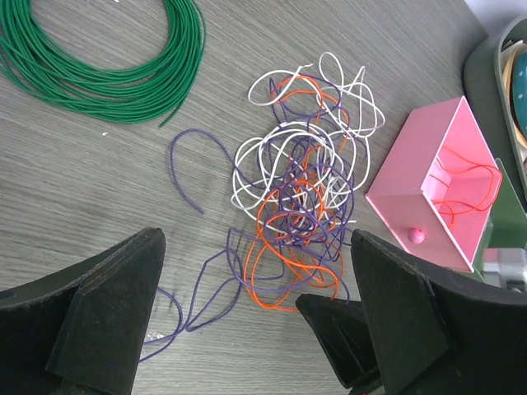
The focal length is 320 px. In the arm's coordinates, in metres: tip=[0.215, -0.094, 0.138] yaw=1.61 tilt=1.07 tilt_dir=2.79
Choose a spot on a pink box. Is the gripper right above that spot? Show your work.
Pink box: pixel (426, 174)
Spot straight below the gripper: (165, 232)
Error right in the picture: about 0.257 m
Error up in the picture: about 0.058 m
Picture right, in the arm's axes = (cos(yaw), sin(yaw)) = (cos(1.61), sin(1.61)) = (-0.039, 0.999)
Picture up, in the arm's axes = (-sin(yaw), cos(yaw)) = (-0.999, -0.039)
Move = error right * picture right + error up * picture up = 0.257 * (-0.039, 0.999) + 0.058 * (-0.999, -0.039) = (-0.068, 0.254) m
Goal = tip + move = (0.215, -0.094) + (-0.068, 0.254) = (0.147, 0.160) m
Distance to move = sqrt((-0.068)^2 + 0.254^2) = 0.263 m
Lined up (within 0.02 m)? 0.263 >= 0.02, so no
